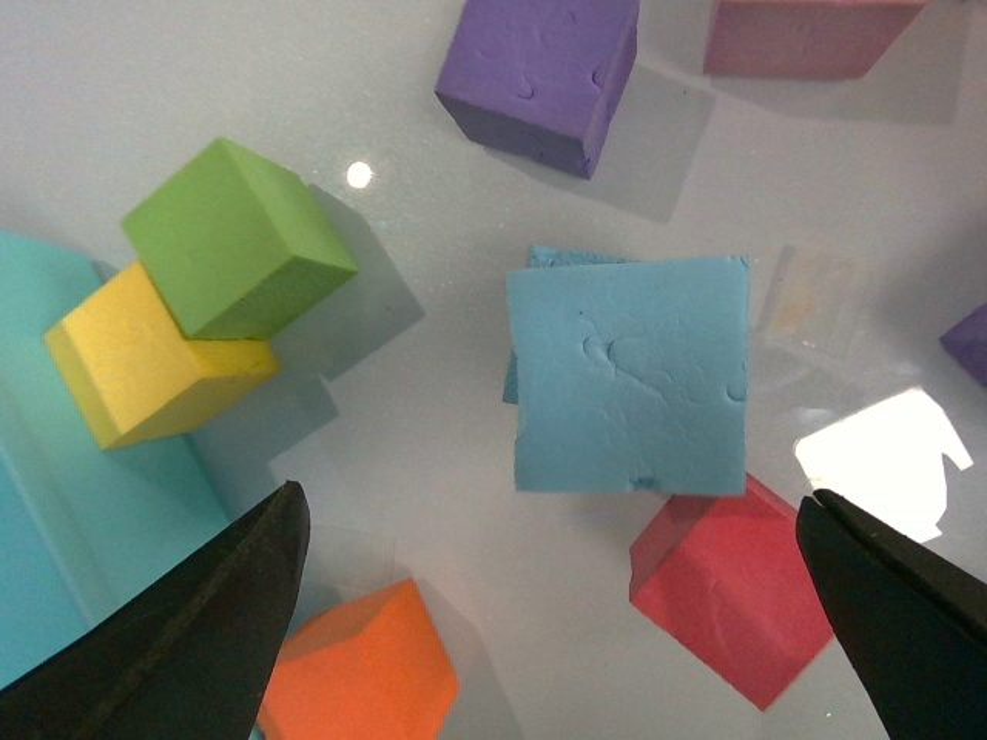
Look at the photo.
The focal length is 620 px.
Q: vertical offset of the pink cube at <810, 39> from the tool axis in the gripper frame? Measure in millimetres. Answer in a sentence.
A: The up/down move of the end effector in its own frame that lines it up with the pink cube at <810, 39> is 65 mm up.
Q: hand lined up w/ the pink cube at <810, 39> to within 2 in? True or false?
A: false
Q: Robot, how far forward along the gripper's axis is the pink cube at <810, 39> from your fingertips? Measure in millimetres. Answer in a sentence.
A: The fingertips would draw level with the pink cube at <810, 39> after a forward move of 185 mm.
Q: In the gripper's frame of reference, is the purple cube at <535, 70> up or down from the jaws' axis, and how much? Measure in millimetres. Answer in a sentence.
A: The TCP, moving up or down in the end effector's frame to center on the purple cube at <535, 70>, needs to go 55 mm up.
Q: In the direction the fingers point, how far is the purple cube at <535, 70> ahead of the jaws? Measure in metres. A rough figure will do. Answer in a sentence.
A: The forward offset of the purple cube at <535, 70> from the gripper's fingertips along the gripper's pointing direction is 0.17 m.
